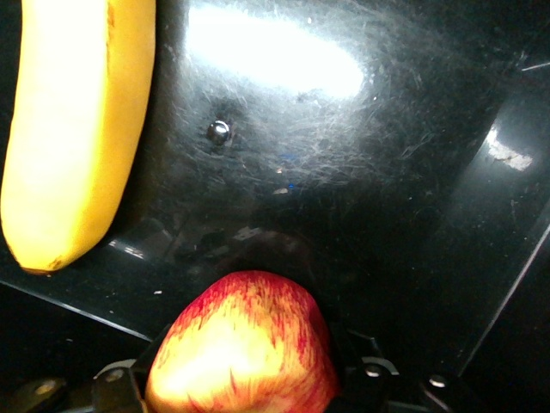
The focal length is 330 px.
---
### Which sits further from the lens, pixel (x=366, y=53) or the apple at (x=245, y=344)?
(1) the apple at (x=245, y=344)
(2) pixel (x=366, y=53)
(2)

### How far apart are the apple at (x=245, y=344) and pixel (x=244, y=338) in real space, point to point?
0.2 cm

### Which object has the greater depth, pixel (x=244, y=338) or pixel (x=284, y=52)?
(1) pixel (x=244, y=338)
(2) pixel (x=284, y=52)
(2)

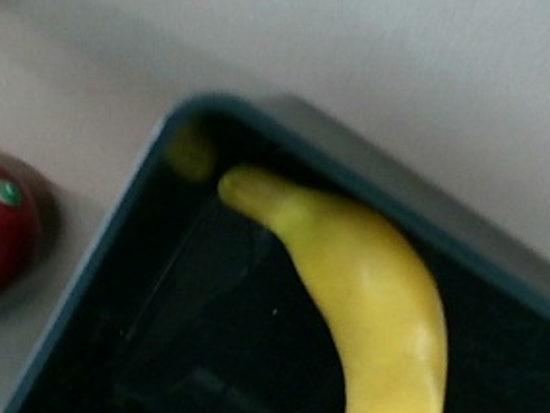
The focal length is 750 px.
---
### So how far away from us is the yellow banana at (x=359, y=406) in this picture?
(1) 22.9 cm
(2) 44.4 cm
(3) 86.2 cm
(1)

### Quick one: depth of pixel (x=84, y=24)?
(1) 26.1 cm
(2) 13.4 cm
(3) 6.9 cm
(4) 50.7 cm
(1)

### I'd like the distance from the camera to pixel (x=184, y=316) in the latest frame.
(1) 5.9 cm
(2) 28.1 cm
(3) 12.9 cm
(2)

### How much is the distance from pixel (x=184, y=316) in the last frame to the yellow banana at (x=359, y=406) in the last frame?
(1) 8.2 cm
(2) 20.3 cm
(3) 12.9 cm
(1)

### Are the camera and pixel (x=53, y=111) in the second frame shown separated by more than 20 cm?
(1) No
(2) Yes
(2)

